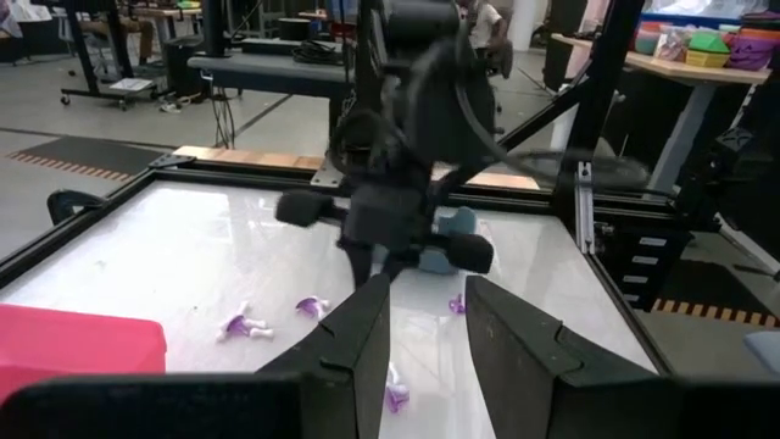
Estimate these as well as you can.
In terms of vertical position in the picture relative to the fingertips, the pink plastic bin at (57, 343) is further down.
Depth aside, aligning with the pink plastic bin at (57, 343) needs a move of 0.302 m left and 0.158 m down.
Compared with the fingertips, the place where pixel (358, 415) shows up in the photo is lower.
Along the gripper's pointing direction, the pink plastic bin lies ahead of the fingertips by 0.185 m.
